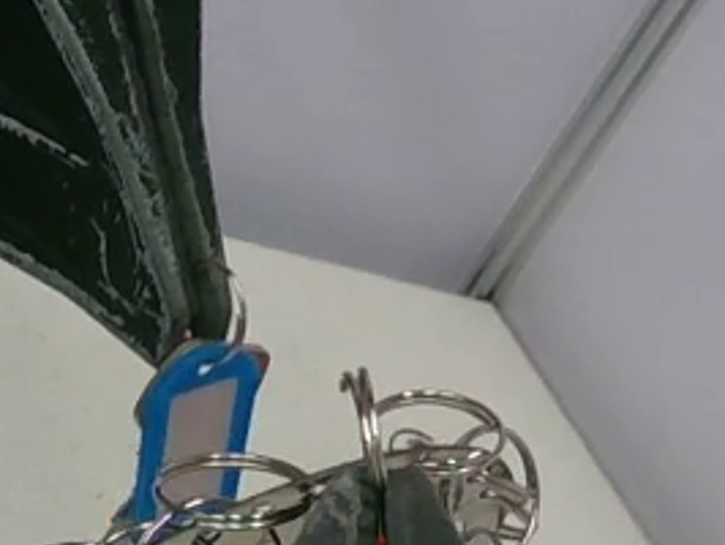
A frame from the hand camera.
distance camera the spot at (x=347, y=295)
Estimated at 33.9 in.

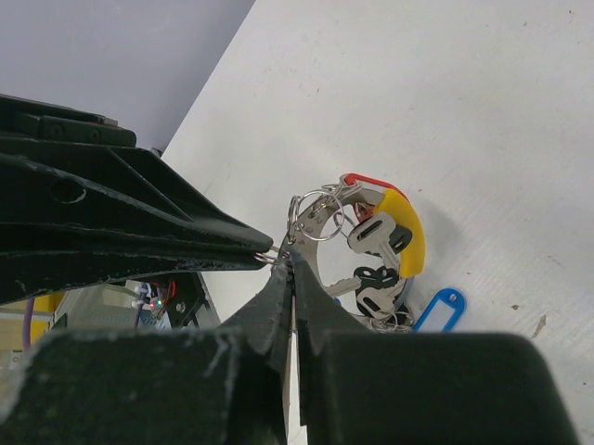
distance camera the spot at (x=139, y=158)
Estimated at 6.5 in.

